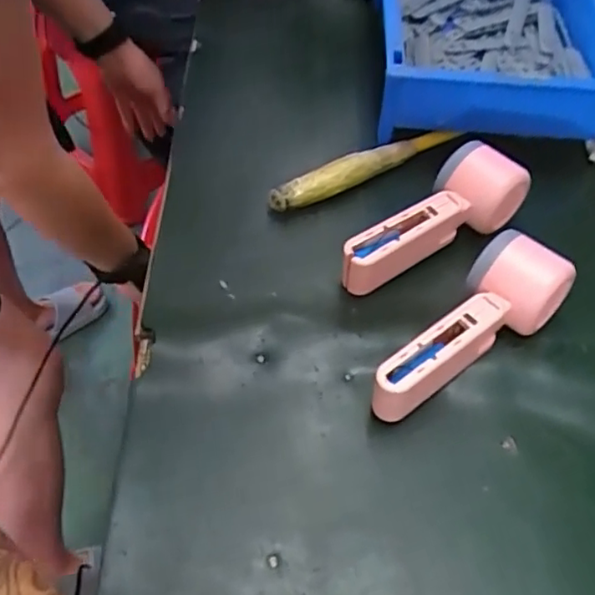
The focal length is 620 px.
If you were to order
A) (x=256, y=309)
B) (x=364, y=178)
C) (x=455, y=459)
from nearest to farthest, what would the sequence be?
(x=455, y=459), (x=256, y=309), (x=364, y=178)

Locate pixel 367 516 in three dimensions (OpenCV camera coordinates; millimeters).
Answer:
(41, 128, 365)

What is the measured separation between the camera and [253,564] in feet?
1.128

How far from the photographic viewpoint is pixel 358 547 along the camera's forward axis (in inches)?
13.90

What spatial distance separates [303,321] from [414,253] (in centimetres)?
9.5

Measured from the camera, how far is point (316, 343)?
432 mm

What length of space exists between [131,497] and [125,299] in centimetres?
97.0

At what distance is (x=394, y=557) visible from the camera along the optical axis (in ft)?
1.149

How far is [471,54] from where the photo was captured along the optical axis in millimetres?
594

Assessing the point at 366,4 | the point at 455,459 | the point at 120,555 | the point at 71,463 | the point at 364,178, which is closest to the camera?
the point at 120,555

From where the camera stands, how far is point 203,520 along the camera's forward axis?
0.359m

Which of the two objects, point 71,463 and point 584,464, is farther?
point 71,463

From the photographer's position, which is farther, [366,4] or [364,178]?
[366,4]

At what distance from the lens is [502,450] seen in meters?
0.387

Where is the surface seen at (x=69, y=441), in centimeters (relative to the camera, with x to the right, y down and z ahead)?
(-42.2, 26.7, 115.6)

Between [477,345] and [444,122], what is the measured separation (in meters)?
0.213

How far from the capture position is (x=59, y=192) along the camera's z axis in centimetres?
50.6

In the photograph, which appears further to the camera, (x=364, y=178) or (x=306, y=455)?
(x=364, y=178)

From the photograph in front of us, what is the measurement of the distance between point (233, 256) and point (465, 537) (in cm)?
25.8

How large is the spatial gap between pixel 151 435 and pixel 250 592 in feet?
0.354

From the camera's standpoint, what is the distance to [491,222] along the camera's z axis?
48.3 cm

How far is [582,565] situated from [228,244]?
12.66 inches

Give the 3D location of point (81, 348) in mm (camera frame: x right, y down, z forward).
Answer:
(-414, 99, 1196)
